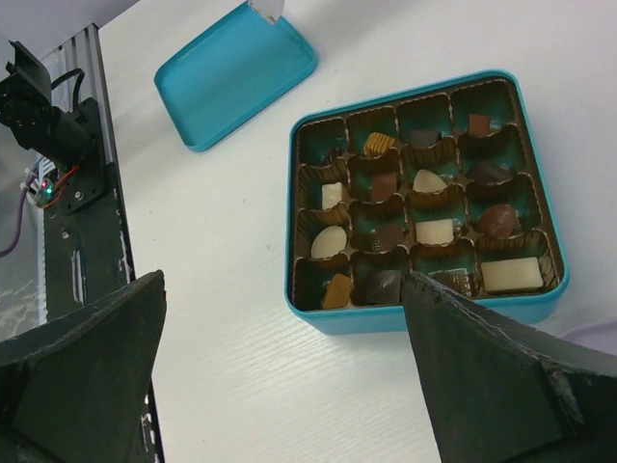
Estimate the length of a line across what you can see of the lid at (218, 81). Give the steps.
Actual size: about 19.0 cm
Edges: (170, 116), (293, 27)
Size in pixels = sqrt((293 - 170)^2 + (116 - 27)^2) = 152 px
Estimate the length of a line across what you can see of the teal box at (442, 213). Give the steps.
Actual size: about 18.2 cm
Edges: (286, 252), (544, 188)
Size in pixels = sqrt((544 - 286)^2 + (252 - 188)^2) = 266 px
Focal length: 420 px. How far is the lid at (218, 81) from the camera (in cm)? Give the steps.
Depth = focal length * actual size / size in pixels = 420 * 19.0 / 152 = 52.5 cm
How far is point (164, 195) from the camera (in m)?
0.48
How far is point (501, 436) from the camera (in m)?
0.08
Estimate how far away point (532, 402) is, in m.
0.07
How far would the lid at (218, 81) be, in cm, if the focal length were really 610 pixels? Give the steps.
Depth = focal length * actual size / size in pixels = 610 * 19.0 / 152 = 76.2 cm
